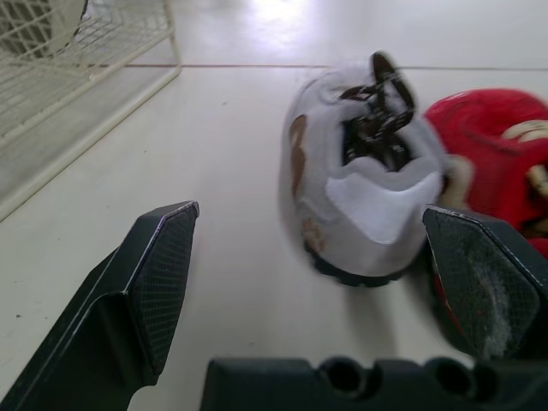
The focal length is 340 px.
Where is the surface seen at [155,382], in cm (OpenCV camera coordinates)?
(-2.5, 3.6, 6.8)

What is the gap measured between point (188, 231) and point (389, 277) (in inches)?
3.05

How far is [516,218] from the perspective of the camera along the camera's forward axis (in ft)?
0.40

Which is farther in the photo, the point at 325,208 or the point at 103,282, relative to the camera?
the point at 325,208

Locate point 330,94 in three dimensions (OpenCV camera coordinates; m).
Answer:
(0.023, -0.045, 0.135)

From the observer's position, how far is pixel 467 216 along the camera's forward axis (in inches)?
3.19

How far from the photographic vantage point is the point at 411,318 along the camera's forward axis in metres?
0.12

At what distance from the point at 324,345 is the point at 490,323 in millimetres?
56

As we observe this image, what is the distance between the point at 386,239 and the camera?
0.12 metres

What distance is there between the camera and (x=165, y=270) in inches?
2.94

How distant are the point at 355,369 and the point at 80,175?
0.569ft

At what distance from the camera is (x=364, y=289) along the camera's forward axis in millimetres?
123

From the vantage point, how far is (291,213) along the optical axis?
146 mm

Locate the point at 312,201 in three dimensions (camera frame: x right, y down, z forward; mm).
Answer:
(15, -2, 127)

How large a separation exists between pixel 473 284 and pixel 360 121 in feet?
0.25

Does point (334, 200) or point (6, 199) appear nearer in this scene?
point (334, 200)

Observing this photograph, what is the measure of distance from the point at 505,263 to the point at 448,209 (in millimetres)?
28

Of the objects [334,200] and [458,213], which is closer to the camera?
[458,213]

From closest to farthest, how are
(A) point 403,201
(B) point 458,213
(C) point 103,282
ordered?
1. (C) point 103,282
2. (B) point 458,213
3. (A) point 403,201

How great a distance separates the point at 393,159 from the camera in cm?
12.1

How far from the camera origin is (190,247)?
95 mm

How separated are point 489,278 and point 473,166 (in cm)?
8.1

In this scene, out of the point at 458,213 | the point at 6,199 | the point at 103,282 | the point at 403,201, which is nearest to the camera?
the point at 103,282
